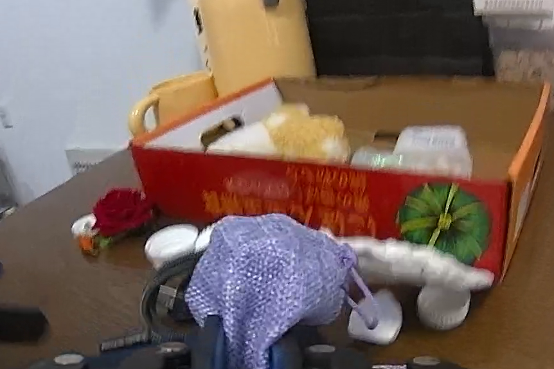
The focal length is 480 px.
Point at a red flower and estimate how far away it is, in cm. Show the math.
Position in the image: (121, 209)
Edges: (96, 218), (148, 200)
Span in pixels = √((148 − 96)² + (218 − 200)²) = 55 px
Real span ≈ 5.0 cm
Distance = focal length × real span ÷ span in pixels = 480 × 5.0 ÷ 55 = 43.6 cm
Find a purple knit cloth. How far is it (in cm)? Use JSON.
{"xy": [268, 273], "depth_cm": 12.8}
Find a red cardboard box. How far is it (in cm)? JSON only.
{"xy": [471, 218], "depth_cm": 24.8}
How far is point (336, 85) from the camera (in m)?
0.521
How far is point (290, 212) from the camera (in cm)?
33.8
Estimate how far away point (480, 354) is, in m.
0.219
